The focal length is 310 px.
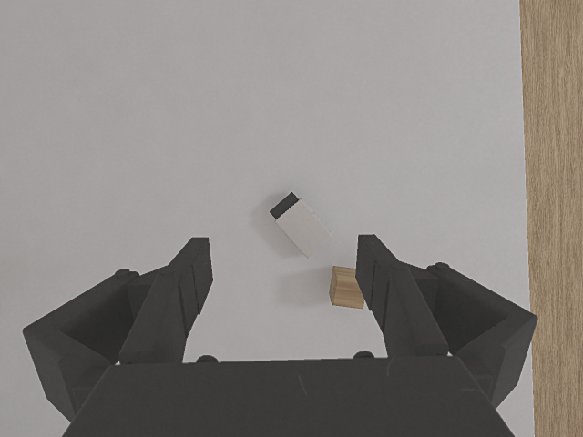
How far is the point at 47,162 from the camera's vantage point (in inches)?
10.37

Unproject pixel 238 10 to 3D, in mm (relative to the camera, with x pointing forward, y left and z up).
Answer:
(241, 41, 160)

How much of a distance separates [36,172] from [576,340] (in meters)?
1.726

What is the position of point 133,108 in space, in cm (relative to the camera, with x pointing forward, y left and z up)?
(25.5, 12.9, 8.9)

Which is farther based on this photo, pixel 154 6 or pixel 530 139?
pixel 530 139

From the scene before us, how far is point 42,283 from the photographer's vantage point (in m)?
0.282

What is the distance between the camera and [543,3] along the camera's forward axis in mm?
1025

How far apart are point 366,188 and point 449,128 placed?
82 mm

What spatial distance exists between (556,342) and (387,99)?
1.496 m

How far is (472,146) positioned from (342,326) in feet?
0.623

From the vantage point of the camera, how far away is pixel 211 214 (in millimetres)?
270

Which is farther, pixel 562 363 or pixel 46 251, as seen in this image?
pixel 562 363

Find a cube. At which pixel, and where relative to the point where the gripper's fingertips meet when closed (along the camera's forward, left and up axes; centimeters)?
(345, 289), offset (10.5, -4.7, -3.8)

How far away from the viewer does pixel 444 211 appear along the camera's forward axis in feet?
0.876

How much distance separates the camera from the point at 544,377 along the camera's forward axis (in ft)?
4.138

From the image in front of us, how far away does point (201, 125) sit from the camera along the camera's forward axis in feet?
0.842

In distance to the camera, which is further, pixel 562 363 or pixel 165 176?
pixel 562 363

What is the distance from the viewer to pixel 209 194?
26.7cm
